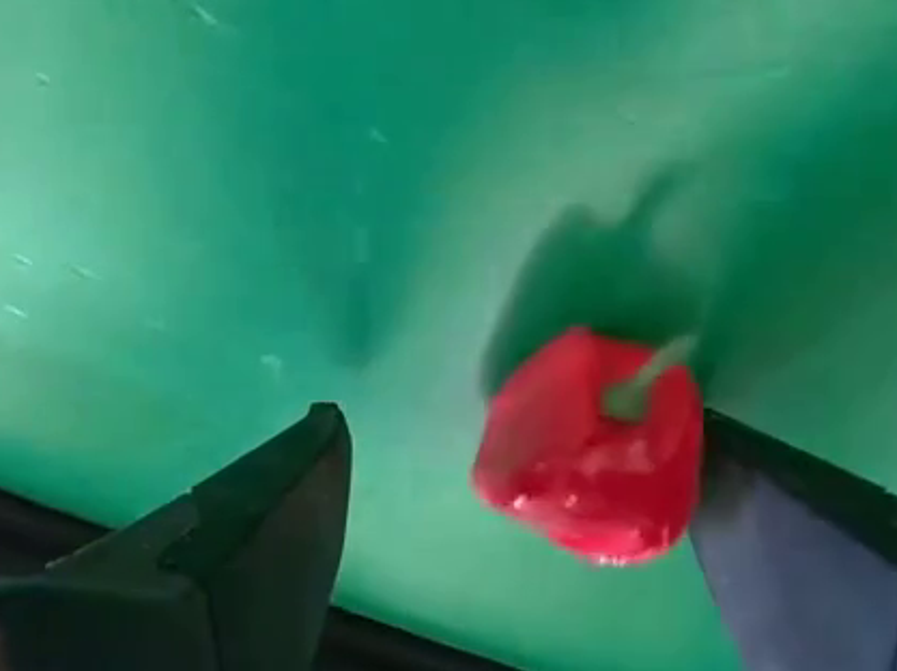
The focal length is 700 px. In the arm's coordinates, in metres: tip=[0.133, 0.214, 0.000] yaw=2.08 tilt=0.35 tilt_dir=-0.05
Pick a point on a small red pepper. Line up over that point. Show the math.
Small red pepper: at (594, 452)
Going straight down, the gripper lands at: (515, 433)
Offset right in the picture ~ 0.012 m
Offset up in the picture ~ 0.012 m (as if seen from straight overhead; perspective puts the point's pixel below the landing spot)
Picture right, in the arm's axes = (cos(yaw), sin(yaw)) = (cos(2.08), sin(2.08)) = (-0.487, 0.873)
Picture up, in the arm's axes = (-sin(yaw), cos(yaw)) = (-0.873, -0.487)
Move = offset right * picture right + offset up * picture up = 0.012 * (-0.487, 0.873) + 0.012 * (-0.873, -0.487) = (-0.016, 0.005) m
New position = tip + move = (0.133, 0.214) + (-0.016, 0.005) = (0.117, 0.219) m
Distance to move = sqrt((-0.016)**2 + 0.005**2) = 0.017 m
Lined up before the move (within 0.02 m)? 0.017 < 0.02, so yes
